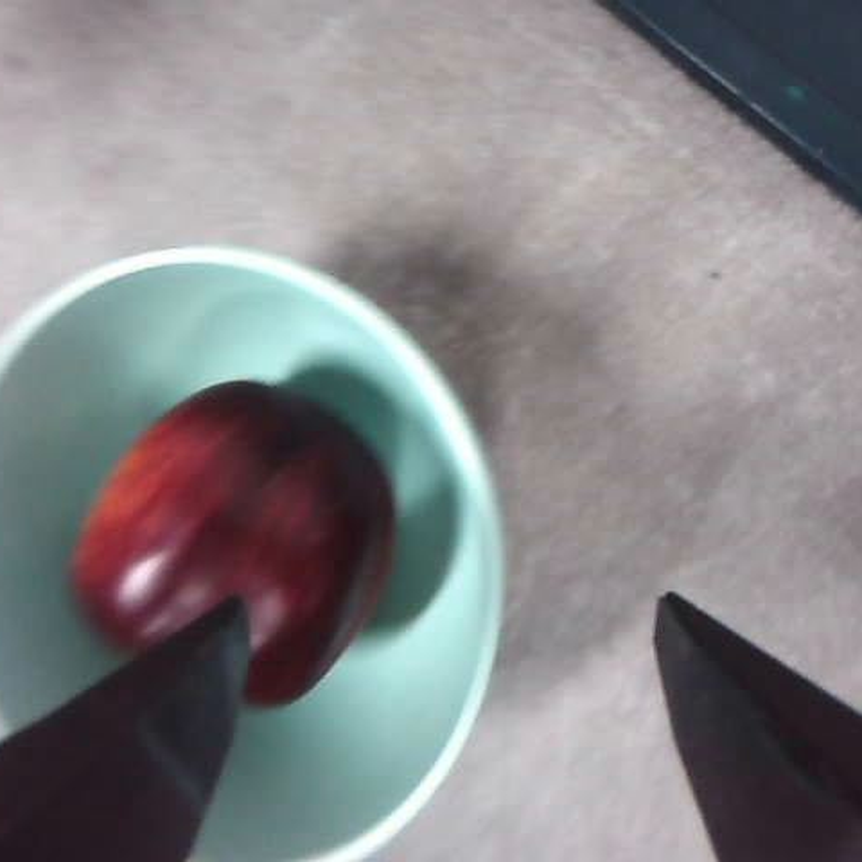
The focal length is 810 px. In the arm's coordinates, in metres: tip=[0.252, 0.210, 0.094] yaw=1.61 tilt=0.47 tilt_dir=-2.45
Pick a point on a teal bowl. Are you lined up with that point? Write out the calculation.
Teal bowl: pixel (329, 773)
Where the gripper would land: (487, 596)
Offset right in the picture ≈ -0.039 m
Offset up in the picture ≈ -0.045 m
Picture right, in the arm's axes = (cos(yaw), sin(yaw)) = (cos(1.61), sin(1.61)) = (-0.039, 0.999)
Picture up, in the arm's axes = (-sin(yaw), cos(yaw)) = (-0.999, -0.039)
Move = offset right × picture right + offset up × picture up = -0.039 × (-0.039, 0.999) + (-0.045) × (-0.999, -0.039) = (0.046, -0.037) m
New position = tip + move = (0.252, 0.210) + (0.046, -0.037) = (0.298, 0.173) m
Distance to move = √(0.046² + (-0.037)²) = 0.059 m
Lined up (within 0.02 m)? 0.059 ≥ 0.02, so no
